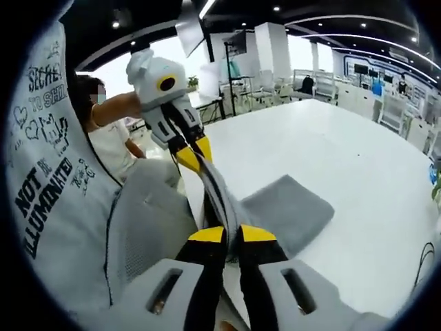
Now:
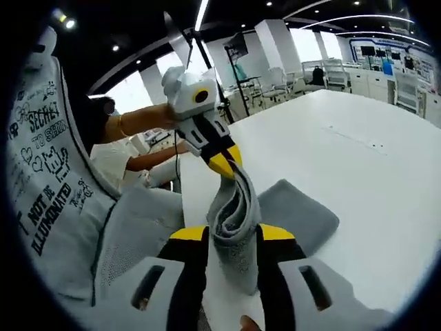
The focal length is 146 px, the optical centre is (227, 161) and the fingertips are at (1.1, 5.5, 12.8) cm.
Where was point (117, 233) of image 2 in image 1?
[127, 221]
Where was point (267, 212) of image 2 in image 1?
[271, 203]
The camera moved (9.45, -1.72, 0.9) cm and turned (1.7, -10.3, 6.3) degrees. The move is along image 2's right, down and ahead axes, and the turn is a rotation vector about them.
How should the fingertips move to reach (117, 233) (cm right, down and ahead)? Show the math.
Same point in image 1: (127, 221)
Lens distortion: too large to triangulate
Estimated depth ~ 18.9 cm
Right of the camera ~ -20.8 cm
Down from the camera ~ 13.6 cm
Offset = (right, down, depth) - fingertips = (-20.8, 13.6, 18.9) - (1.1, 5.5, 12.8) = (-21.9, 8.1, 6.1) cm
Between the fingers? no
